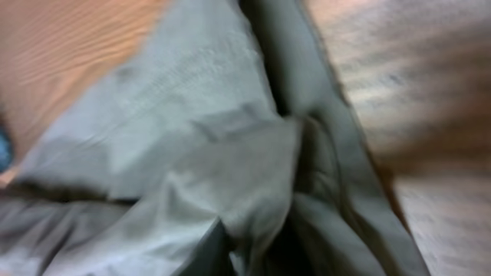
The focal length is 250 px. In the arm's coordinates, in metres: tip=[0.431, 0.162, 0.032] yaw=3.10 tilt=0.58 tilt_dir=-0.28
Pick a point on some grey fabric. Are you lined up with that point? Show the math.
Grey fabric: pixel (174, 142)
Going straight down, the gripper lands at: (285, 186)
Offset right in the picture ≈ -0.082 m
Offset up in the picture ≈ 0.009 m
Picture right, in the arm's axes = (cos(yaw), sin(yaw)) = (cos(3.10), sin(3.10)) = (-0.999, 0.042)
Picture up, in the arm's axes = (-sin(yaw), cos(yaw)) = (-0.042, -0.999)
Move = offset right × picture right + offset up × picture up = -0.082 × (-0.999, 0.042) + 0.009 × (-0.042, -0.999) = (0.082, -0.012) m
Goal = tip + move = (0.431, 0.162) + (0.082, -0.012) = (0.513, 0.150) m
Length of the move = √(0.082² + (-0.012)²) = 0.083 m
Lined up (within 0.02 m)? 0.083 ≥ 0.02, so no
